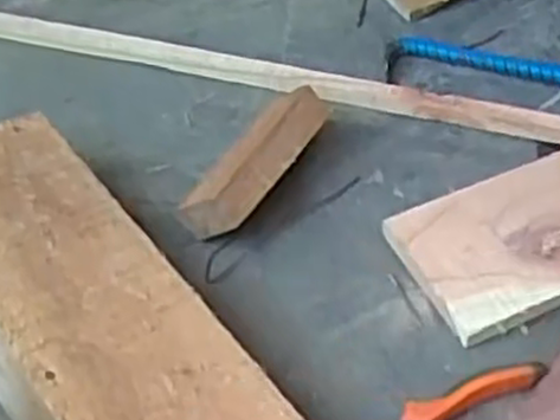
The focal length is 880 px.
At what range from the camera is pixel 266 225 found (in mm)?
705

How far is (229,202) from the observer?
65.3 cm

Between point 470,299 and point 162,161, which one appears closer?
point 470,299

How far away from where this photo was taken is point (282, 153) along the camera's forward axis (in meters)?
0.687

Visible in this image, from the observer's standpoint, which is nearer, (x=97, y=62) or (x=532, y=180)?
(x=532, y=180)

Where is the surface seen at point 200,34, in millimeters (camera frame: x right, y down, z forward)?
(-78, -172, 856)

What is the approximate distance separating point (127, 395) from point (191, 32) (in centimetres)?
44.3

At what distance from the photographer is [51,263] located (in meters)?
0.593

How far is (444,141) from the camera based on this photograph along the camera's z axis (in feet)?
2.489

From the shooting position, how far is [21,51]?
0.845 metres

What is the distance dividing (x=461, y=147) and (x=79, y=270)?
0.345 meters

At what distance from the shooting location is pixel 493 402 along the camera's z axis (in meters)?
0.587

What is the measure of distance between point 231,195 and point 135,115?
18.0cm

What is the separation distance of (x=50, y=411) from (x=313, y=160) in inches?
12.64

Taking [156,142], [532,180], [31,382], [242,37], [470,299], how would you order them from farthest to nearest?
[242,37] > [156,142] > [532,180] > [470,299] > [31,382]

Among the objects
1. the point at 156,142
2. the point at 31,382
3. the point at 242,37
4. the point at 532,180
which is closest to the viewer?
the point at 31,382

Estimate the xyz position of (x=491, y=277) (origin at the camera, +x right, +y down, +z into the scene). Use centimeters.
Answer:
(15.4, 4.9, 63.8)

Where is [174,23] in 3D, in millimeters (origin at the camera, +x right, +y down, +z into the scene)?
(-105, -188, 874)

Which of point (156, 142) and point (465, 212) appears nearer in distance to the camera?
point (465, 212)

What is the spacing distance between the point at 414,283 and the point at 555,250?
0.353ft

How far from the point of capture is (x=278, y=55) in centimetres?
82.7

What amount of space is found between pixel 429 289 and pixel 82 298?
24.8cm

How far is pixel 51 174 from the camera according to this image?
2.167 feet
